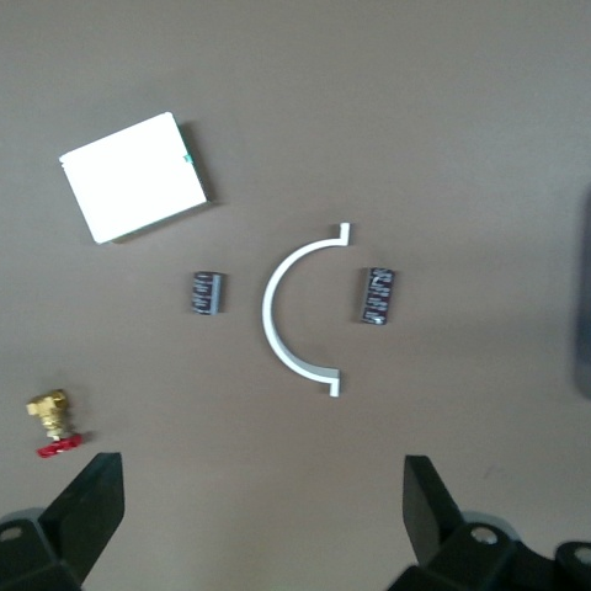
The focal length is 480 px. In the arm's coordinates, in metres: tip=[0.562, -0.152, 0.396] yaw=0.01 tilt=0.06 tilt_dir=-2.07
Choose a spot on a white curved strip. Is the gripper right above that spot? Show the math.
White curved strip: pixel (320, 374)
Going straight down, the gripper lands at: (294, 307)
Gap right in the image ≈ 0.029 m
Gap up in the image ≈ -0.077 m
Image right, in the arm's axes = (cos(yaw), sin(yaw)) = (cos(0.01), sin(0.01)) = (1.000, 0.010)
Image up, in the arm's axes = (-sin(yaw), cos(yaw)) = (-0.010, 1.000)
Move = gap right * image right + gap up * image up = 0.029 * (1.000, 0.010) + (-0.077) * (-0.010, 1.000) = (0.030, -0.077) m
Target = tip + move = (0.562, -0.152) + (0.030, -0.077) = (0.592, -0.229) m
Distance to move = sqrt(0.030^2 + (-0.077)^2) = 0.083 m
Lined up (within 0.02 m)? 0.083 >= 0.02, so no
